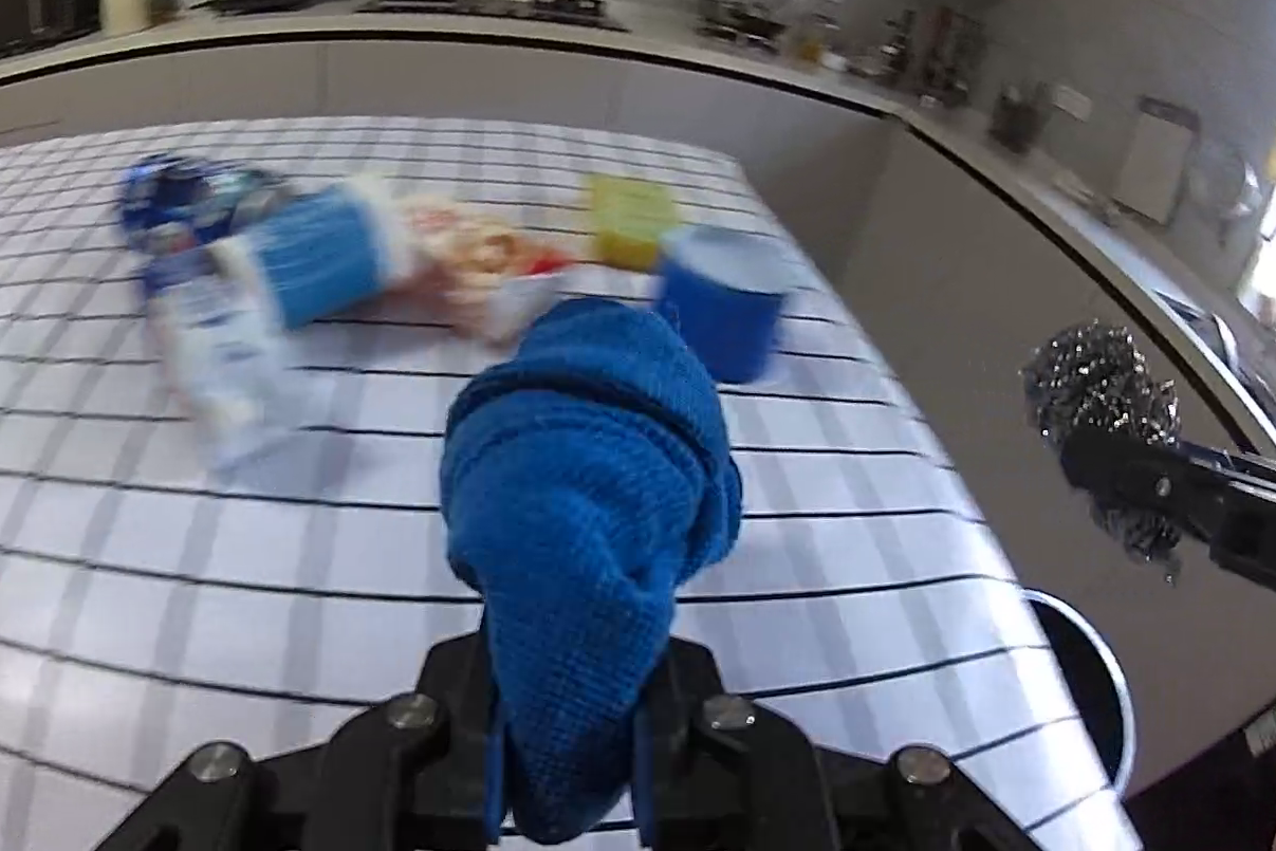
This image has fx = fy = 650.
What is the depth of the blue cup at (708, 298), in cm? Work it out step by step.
Actual span ≈ 6.0 cm
Endpoints: (657, 282), (779, 322)
Span in pixels = √((779 - 657)² + (322 - 282)²) = 128 px
Distance = focal length · actual span / span in pixels = 650 · 6.0 / 128 = 30.5 cm
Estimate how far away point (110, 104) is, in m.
1.286
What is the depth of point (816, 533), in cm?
24.7
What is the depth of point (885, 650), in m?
0.208
